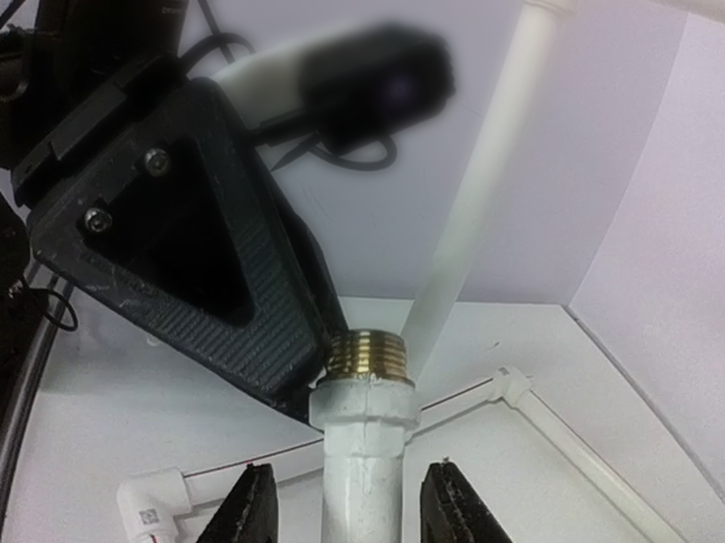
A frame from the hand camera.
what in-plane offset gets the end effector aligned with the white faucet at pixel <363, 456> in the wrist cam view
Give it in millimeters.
right by 1 millimetre / up by 14 millimetres
